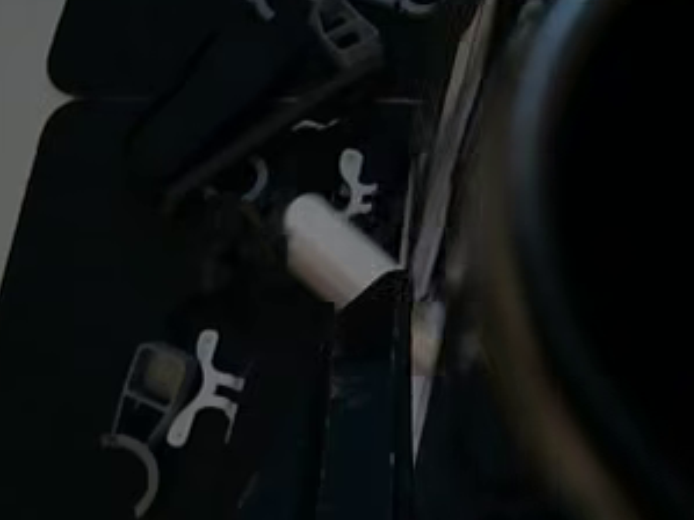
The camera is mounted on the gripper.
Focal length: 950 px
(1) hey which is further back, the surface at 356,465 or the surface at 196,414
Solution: the surface at 196,414
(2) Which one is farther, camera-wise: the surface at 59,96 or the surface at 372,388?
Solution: the surface at 59,96
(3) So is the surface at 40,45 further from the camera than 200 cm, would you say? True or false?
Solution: false
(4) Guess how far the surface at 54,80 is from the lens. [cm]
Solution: ~87.7 cm
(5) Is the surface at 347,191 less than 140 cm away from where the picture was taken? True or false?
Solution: true
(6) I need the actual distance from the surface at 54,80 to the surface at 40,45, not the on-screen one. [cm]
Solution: ~4.9 cm
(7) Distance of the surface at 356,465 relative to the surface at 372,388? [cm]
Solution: ~1.0 cm
